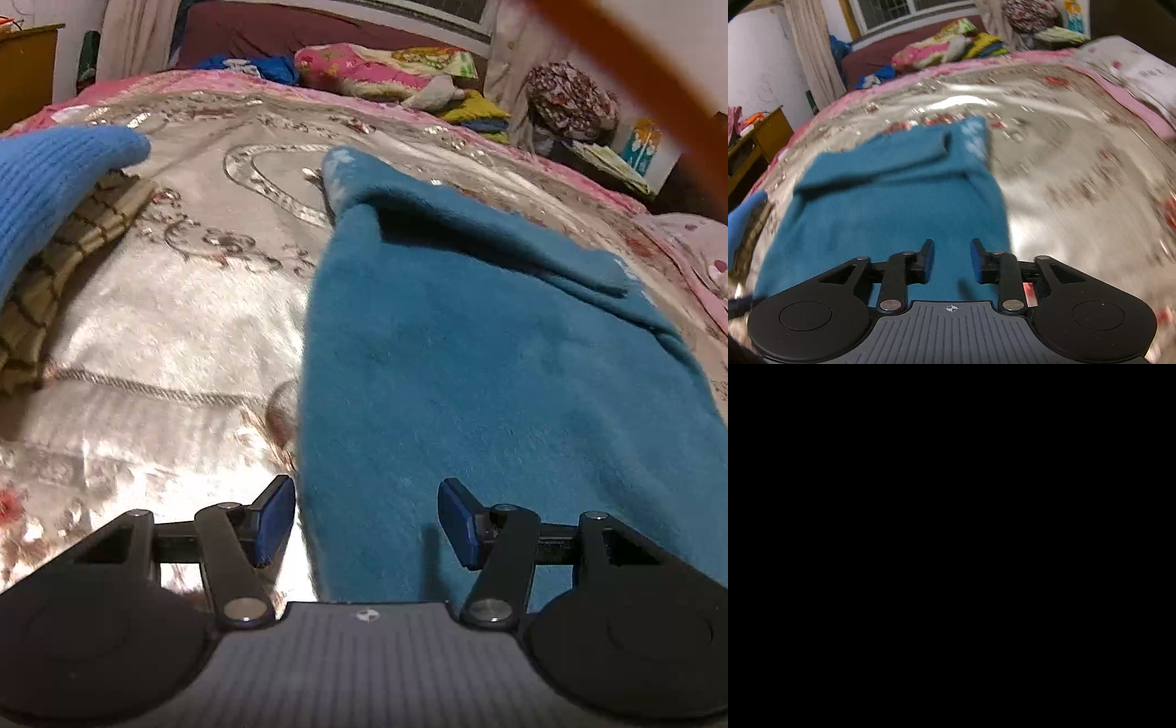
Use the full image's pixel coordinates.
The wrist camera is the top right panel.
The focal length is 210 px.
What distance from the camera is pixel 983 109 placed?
0.496 metres

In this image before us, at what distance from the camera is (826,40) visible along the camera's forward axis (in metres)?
1.544

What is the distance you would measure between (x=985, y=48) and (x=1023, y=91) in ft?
4.047

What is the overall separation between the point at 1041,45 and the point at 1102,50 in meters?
0.984

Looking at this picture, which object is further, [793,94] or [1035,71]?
[793,94]

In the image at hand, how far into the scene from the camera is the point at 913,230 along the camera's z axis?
256 mm

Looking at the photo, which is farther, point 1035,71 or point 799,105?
point 799,105

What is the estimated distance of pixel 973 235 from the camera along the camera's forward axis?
0.748 ft

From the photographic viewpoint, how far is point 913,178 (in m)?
0.320

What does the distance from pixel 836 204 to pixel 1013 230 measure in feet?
0.960

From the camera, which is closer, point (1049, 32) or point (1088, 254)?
point (1088, 254)

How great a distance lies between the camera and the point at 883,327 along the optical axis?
4.5cm

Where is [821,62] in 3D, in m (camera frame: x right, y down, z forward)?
(-1.450, -1.435, 1.622)

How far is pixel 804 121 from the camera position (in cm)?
192.0

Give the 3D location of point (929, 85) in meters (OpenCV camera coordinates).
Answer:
(-0.088, -0.408, 0.720)

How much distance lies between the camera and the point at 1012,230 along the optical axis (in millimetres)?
236

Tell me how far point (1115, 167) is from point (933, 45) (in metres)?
1.743
